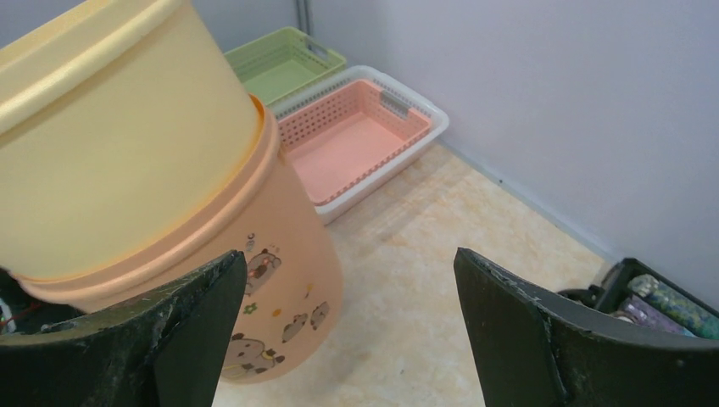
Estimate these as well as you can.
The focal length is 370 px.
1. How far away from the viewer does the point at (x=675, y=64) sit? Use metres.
0.452
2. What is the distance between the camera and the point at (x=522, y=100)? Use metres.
0.634
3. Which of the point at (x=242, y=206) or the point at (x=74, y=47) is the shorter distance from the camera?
point at (x=74, y=47)
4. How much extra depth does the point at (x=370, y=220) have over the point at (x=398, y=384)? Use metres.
0.168
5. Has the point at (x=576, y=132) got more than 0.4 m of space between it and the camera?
yes
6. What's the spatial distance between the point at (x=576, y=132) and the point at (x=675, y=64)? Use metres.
0.156
